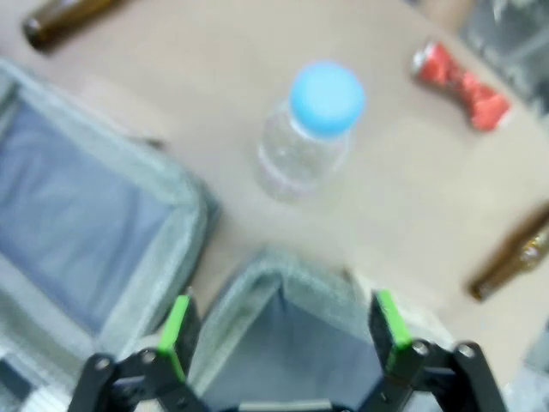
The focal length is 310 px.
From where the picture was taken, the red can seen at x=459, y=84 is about 26 centimeters away.
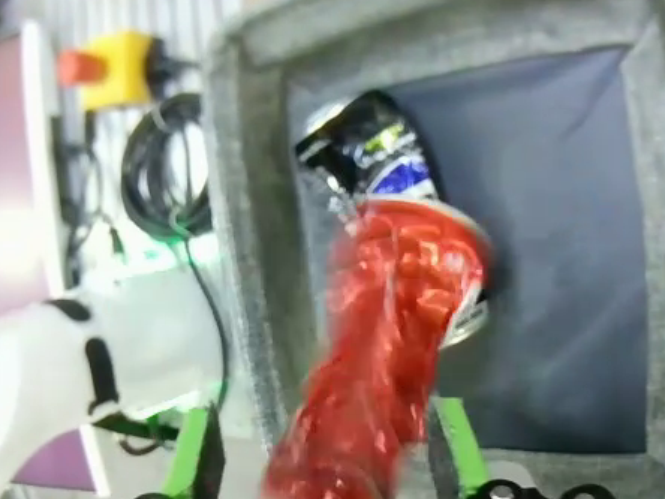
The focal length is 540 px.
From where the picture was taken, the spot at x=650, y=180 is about 23 centimeters away.
